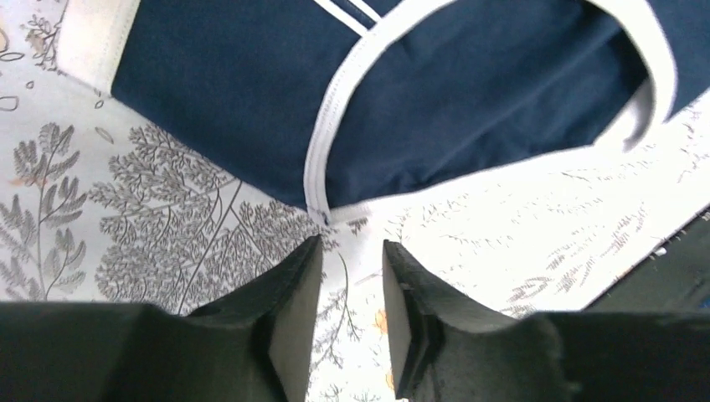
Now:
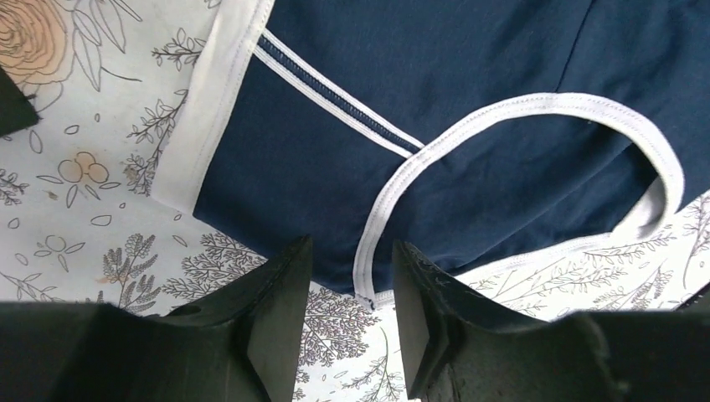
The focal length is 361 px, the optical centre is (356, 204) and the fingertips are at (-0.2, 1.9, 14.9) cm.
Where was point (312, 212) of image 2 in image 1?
[256, 101]
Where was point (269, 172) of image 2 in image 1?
[201, 47]
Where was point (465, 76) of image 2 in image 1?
out of view
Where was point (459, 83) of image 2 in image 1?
out of view
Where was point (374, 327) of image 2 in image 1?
[332, 252]
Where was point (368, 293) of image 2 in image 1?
[322, 206]
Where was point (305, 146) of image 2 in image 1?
[242, 13]
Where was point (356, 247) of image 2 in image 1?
[306, 149]
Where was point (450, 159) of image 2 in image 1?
[412, 43]
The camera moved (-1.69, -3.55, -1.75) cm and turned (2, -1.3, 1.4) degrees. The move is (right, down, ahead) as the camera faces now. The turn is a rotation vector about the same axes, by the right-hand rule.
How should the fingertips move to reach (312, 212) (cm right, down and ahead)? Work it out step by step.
Match in image 1: (256, 101)
Lens distortion: small
Without the rotation = (256, 101) rotated by (-2, 1.3, -1.4) degrees = (263, 117)
Disparity in y = 117 - 212 = -95 px
Pixels from centre = 117 - 204 = -87 px
Depth = (focal length * move down - pixels from centre * move ahead) / disparity = (361 * (-3.55) - (-87) * (-1.75)) / (-95) = (-1281.55 - 152.25) / (-95) = -1433.8 / (-95) = 15.1 cm
Right of the camera = (x - centre x) * depth / focal length = (312 - 356) * 15.1 / 361 = -1.8 cm
Down from the camera = (y - centre y) * depth / focal length = (212 - 204) * 15.1 / 361 = 0.3 cm
From the fingertips = (right, down, depth) - fingertips = (-1.8, 0.3, 15.1) - (-0.2, 1.9, 14.9) = (-1.6, -1.6, 0.2) cm
Would the fingertips close on that exact spot? maybe
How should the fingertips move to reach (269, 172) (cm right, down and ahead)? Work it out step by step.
Match in image 1: (201, 47)
Lens distortion: small
Without the rotation = (201, 47) rotated by (-2, 1.3, -1.4) degrees = (209, 67)
Disparity in y = 67 - 172 = -105 px
Pixels from centre = 67 - 204 = -137 px
Depth = (focal length * move down - pixels from centre * move ahead) / disparity = (361 * (-3.55) - (-137) * (-1.75)) / (-105) = (-1281.55 - 239.75) / (-105) = -1521.3 / (-105) = 14.5 cm
Right of the camera = (x - centre x) * depth / focal length = (269 - 356) * 14.5 / 361 = -3.5 cm
Down from the camera = (y - centre y) * depth / focal length = (172 - 204) * 14.5 / 361 = -1.3 cm
From the fingertips = (right, down, depth) - fingertips = (-3.5, -1.3, 14.5) - (-0.2, 1.9, 14.9) = (-3.3, -3.2, -0.4) cm
Would the fingertips close on that exact spot? no
